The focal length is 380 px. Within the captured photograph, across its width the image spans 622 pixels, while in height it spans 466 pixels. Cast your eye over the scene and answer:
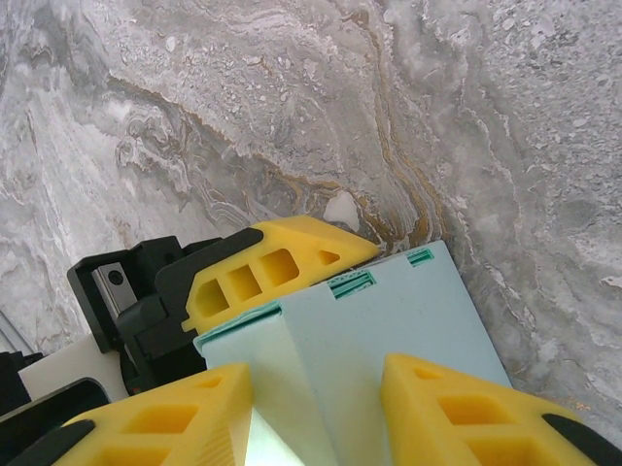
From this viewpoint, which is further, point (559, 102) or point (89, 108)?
point (89, 108)

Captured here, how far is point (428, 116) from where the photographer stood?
0.162m

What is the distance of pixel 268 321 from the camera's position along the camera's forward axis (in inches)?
3.54

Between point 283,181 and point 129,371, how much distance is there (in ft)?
0.392

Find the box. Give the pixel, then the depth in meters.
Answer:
[408,311], 0.123 meters

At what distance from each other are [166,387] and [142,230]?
252mm

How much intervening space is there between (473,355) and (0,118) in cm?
59.5

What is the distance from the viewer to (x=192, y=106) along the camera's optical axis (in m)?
0.253

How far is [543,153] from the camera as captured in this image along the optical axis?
0.139 meters

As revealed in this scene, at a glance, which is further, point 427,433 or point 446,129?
point 446,129

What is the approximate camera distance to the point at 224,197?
242mm

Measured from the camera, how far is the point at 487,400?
7.0 cm

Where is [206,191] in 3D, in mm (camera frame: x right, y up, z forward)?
(-70, 28, 252)

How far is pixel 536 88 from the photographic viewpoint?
13.8 cm

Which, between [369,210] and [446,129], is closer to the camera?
[446,129]

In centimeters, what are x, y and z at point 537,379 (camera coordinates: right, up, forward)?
(8.7, -5.7, 14.6)

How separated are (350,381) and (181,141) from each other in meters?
0.222

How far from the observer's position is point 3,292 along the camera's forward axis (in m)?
0.525
